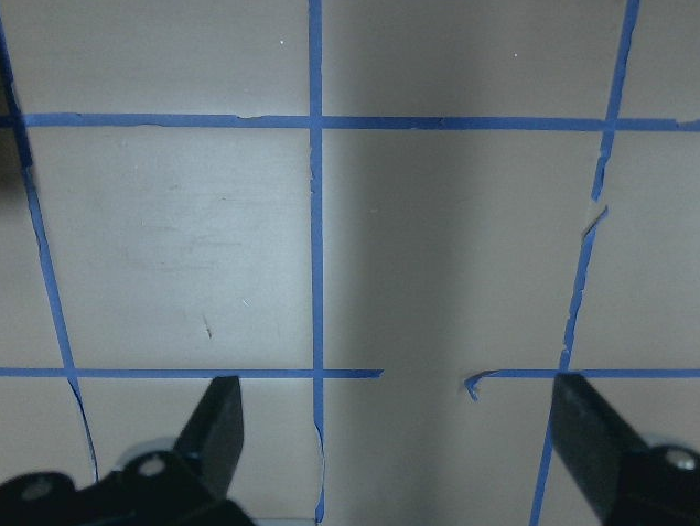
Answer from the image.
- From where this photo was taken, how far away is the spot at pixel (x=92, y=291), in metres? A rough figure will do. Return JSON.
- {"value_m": 0.47}
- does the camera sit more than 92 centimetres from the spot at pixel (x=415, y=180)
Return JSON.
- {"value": false}
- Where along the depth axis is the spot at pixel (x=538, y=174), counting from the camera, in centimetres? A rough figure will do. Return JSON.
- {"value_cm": 43}
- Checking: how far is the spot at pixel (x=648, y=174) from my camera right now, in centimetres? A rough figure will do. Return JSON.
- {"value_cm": 43}
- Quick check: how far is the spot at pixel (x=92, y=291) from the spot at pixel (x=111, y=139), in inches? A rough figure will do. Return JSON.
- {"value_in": 6}
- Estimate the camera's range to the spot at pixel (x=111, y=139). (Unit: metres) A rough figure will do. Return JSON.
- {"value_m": 0.42}
